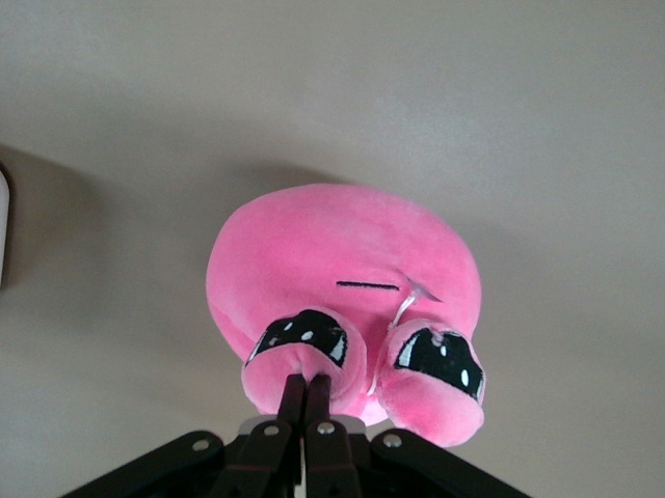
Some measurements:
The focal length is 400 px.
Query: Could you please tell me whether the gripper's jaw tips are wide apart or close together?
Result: Close together
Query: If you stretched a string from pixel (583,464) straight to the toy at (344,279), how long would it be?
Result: 503 mm
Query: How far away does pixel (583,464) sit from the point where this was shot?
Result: 516 mm
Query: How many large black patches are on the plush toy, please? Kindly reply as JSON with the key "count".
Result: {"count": 2}
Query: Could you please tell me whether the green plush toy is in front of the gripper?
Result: Yes, but it's pink, not green.
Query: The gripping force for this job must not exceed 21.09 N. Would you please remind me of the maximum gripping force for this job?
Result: The maximum gripping force is 21.09 N.
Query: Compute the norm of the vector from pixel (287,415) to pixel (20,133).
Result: 480 mm
